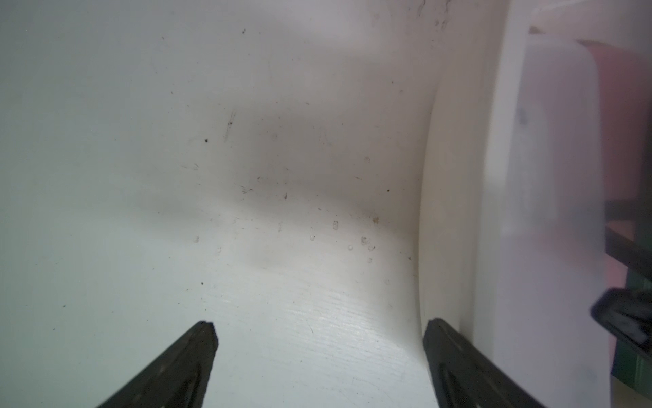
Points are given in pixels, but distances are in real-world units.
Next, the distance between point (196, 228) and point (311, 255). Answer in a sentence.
The 3D distance between point (196, 228) and point (311, 255) comes to 7.4 centimetres.

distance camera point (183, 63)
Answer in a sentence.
As far as I can tell, point (183, 63) is 13.3 centimetres from the camera.

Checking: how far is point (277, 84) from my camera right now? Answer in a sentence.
Point (277, 84) sits 13.9 centimetres from the camera.

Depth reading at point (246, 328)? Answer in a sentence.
Point (246, 328) has a depth from the camera of 15.2 centimetres.

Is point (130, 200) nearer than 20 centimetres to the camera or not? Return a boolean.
true

